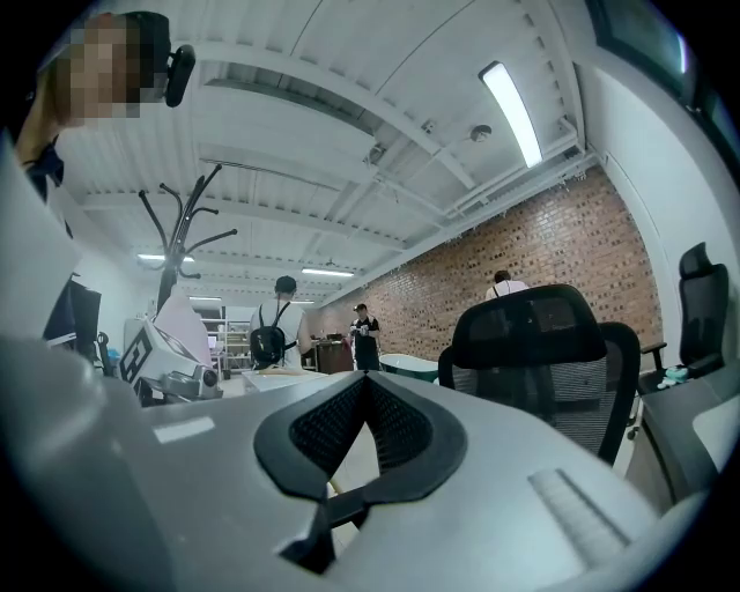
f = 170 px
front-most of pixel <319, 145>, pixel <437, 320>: Pixel <319, 145>.
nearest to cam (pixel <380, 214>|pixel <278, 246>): Pixel <380, 214>.
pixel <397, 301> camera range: 3.64 meters.
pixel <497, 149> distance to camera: 1.40 meters.
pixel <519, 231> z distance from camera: 1.78 meters.
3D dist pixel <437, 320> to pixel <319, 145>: 2.84 meters.
